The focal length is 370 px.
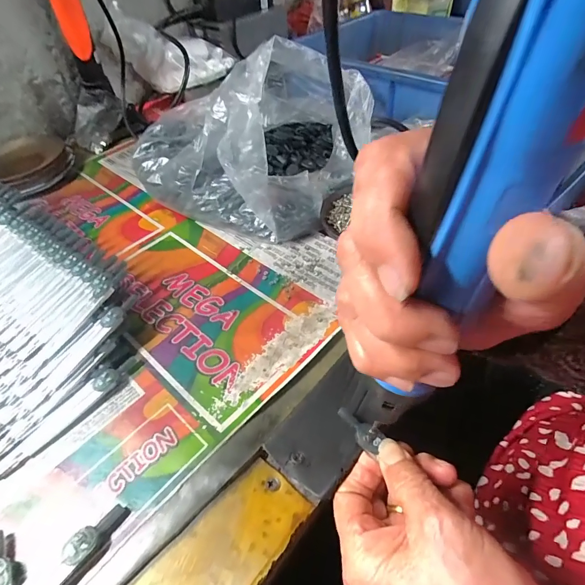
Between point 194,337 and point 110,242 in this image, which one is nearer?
point 194,337

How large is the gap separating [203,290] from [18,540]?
0.685 ft

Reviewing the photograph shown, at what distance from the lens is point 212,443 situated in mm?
241

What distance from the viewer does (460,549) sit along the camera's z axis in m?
0.16

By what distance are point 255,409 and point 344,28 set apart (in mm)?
759

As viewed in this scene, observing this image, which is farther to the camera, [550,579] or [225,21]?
[225,21]

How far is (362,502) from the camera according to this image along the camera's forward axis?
20.7 centimetres

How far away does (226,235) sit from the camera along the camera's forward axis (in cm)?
39.7

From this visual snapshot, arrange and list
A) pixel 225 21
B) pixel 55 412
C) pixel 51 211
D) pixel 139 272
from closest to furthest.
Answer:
1. pixel 55 412
2. pixel 139 272
3. pixel 51 211
4. pixel 225 21

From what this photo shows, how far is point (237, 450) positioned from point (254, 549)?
5.4cm

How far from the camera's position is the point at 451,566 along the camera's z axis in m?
0.16

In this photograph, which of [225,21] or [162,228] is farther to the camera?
[225,21]

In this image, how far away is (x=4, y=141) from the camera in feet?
1.69

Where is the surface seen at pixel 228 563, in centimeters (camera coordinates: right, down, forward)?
(-3.5, 14.7, 20.0)

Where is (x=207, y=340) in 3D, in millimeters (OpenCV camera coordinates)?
(-70, 39, 304)

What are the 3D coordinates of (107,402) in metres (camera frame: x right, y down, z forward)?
(-0.134, 0.080, 0.270)

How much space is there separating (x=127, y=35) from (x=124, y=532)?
620 millimetres

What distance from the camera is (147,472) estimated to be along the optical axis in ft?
0.77

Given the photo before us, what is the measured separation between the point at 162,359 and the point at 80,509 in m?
0.11

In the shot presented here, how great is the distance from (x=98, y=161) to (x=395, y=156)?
54.4cm

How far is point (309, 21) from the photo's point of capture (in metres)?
0.74

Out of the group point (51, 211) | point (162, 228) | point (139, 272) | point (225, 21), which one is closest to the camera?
point (139, 272)

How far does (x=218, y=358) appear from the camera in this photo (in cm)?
29.1
